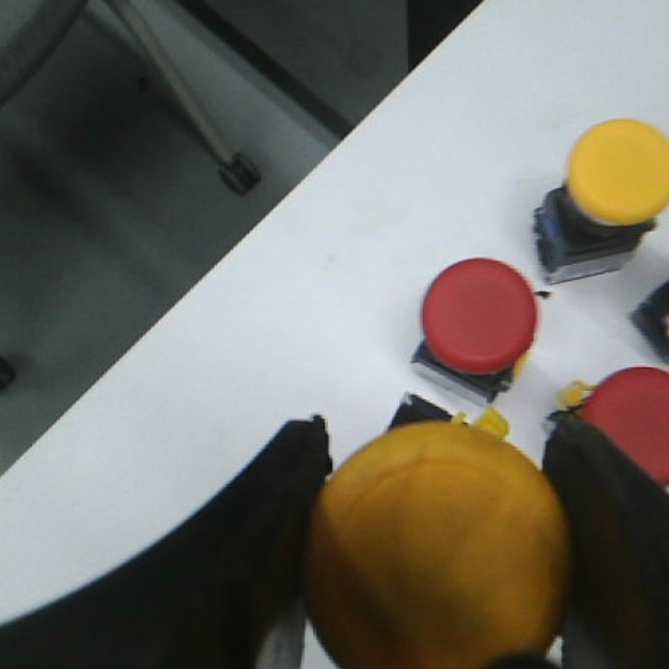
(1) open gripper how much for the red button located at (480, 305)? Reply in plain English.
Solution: The true width of the red button located at (480, 305) is 3.6 cm.
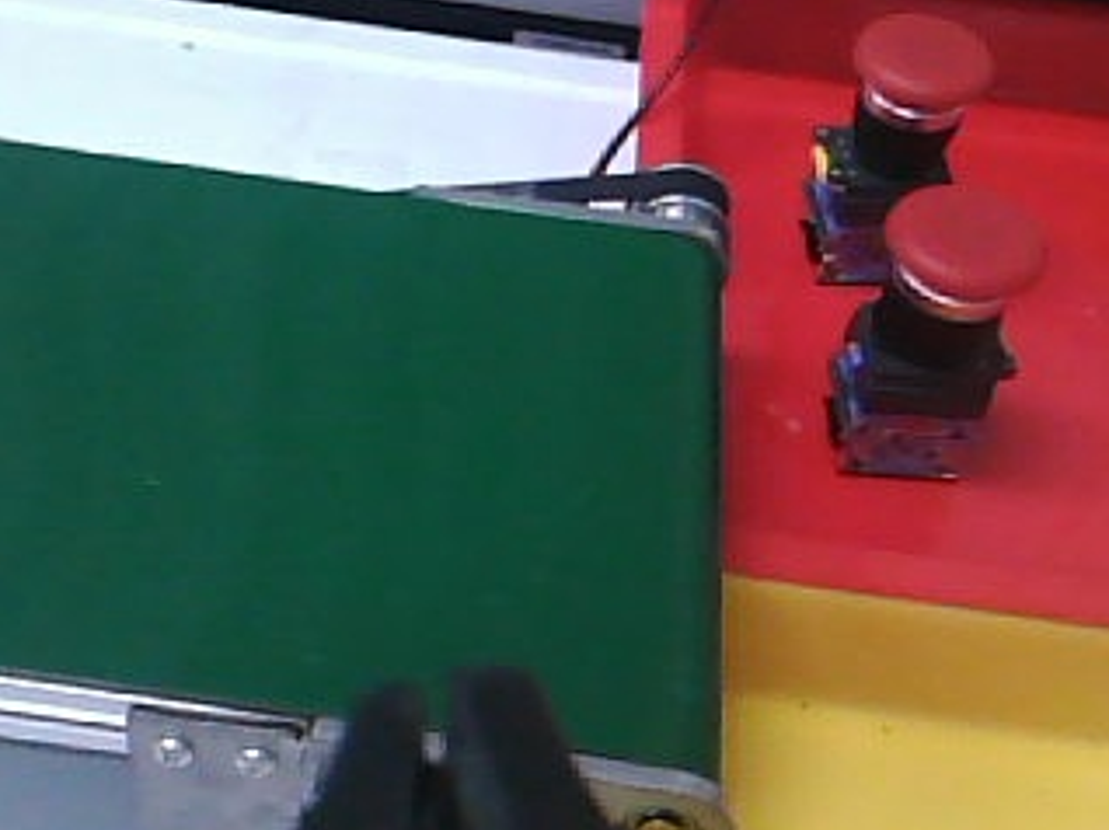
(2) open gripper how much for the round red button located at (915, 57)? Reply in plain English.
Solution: The true width of the round red button located at (915, 57) is 3.6 cm.
